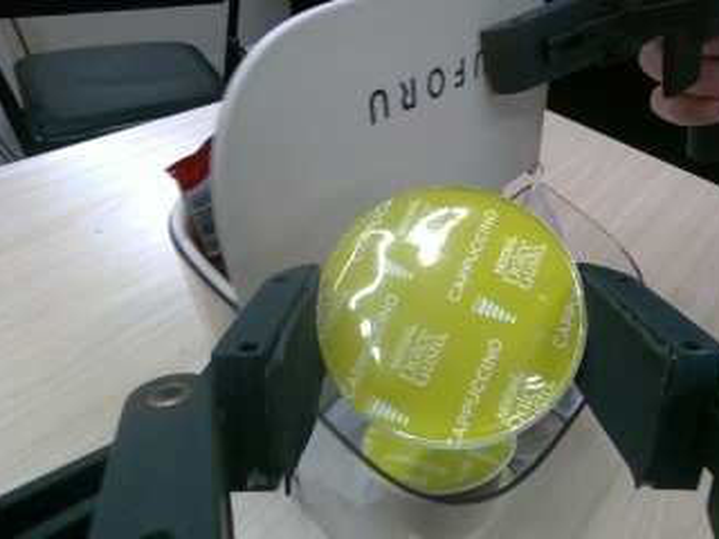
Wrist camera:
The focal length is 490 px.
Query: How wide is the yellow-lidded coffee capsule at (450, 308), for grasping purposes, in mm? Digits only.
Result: 47
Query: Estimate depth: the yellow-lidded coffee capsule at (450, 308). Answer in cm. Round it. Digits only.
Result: 8
